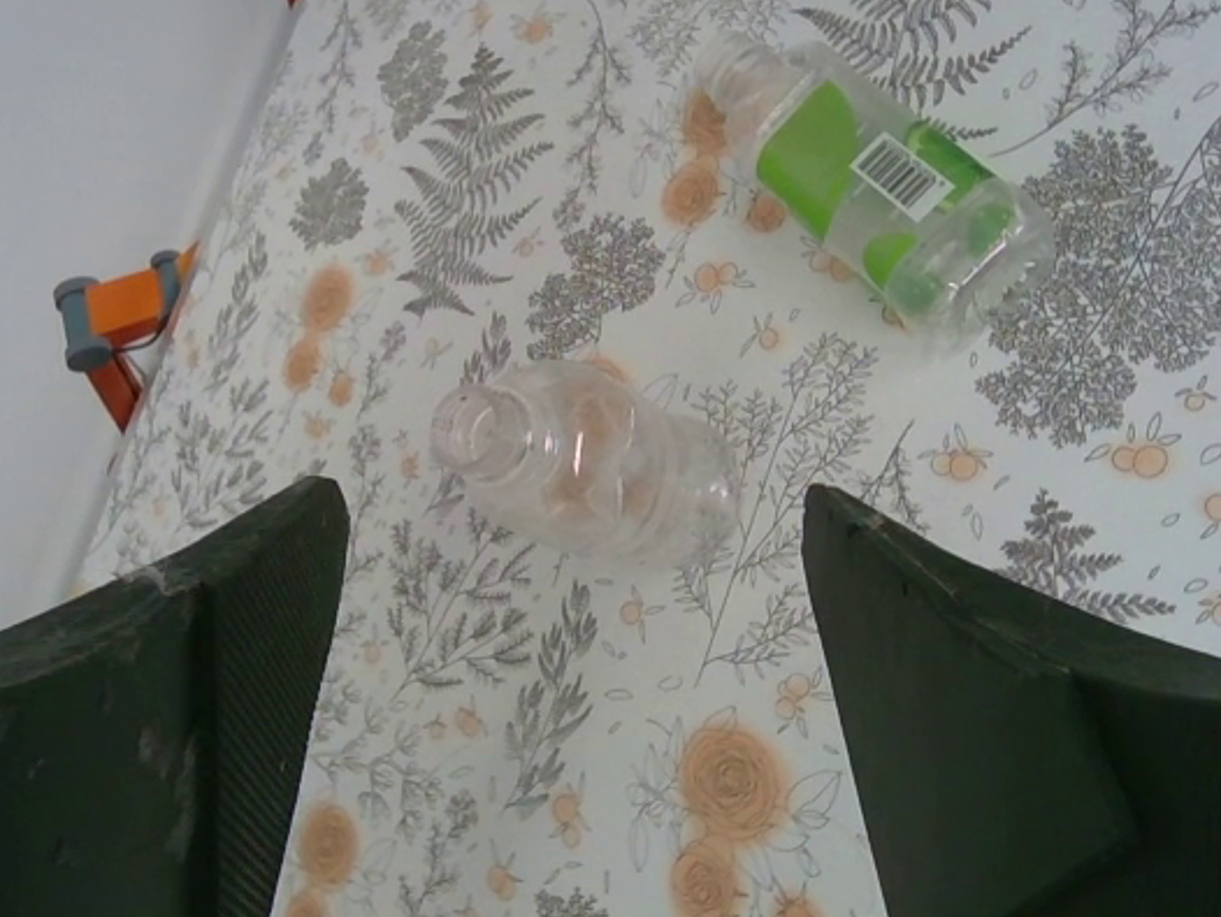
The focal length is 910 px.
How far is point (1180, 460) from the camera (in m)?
0.305
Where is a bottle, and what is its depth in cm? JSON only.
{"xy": [567, 458], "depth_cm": 27.9}
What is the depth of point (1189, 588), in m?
0.297
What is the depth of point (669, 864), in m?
0.367
